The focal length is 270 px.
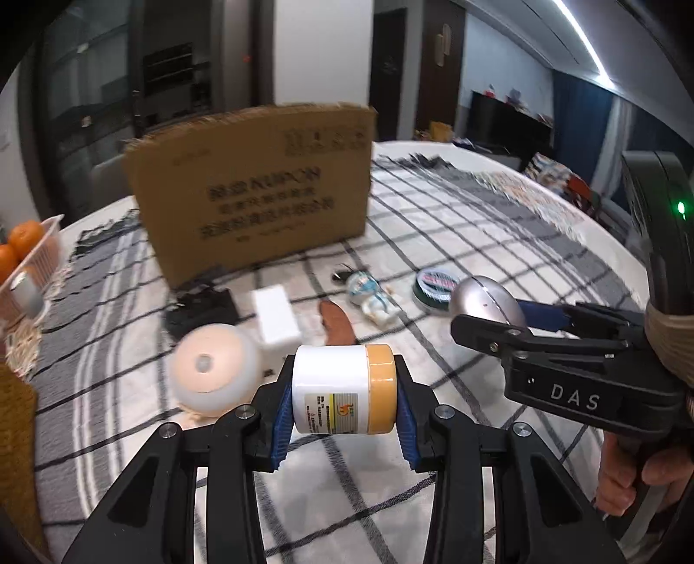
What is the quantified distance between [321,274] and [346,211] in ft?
0.243

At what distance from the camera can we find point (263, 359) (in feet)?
0.620

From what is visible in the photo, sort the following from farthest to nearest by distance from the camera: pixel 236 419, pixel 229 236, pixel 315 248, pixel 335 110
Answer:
pixel 315 248
pixel 229 236
pixel 335 110
pixel 236 419

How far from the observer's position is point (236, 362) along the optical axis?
0.512 ft

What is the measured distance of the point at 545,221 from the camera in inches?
16.49

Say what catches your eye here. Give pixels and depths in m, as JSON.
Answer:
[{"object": "yellow lid", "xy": [382, 389], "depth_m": 0.094}, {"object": "pale round dispenser", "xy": [214, 375], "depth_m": 0.146}, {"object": "checked cloth", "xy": [455, 243], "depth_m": 0.320}]

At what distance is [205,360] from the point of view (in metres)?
0.151

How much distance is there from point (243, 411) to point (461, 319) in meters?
0.126

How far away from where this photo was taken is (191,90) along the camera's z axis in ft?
7.167

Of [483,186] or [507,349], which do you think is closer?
[507,349]

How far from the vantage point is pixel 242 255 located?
24.9 centimetres

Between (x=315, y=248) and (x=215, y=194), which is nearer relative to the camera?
(x=215, y=194)

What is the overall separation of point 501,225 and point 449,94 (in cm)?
305.4

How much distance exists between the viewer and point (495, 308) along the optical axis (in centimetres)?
14.8

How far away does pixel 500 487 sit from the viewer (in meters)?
0.054

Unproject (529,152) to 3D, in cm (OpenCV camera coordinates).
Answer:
(294.7, -225.4, 302.0)

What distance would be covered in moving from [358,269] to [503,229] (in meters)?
0.270

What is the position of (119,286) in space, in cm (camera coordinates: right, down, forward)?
(-27.5, -1.0, 24.1)
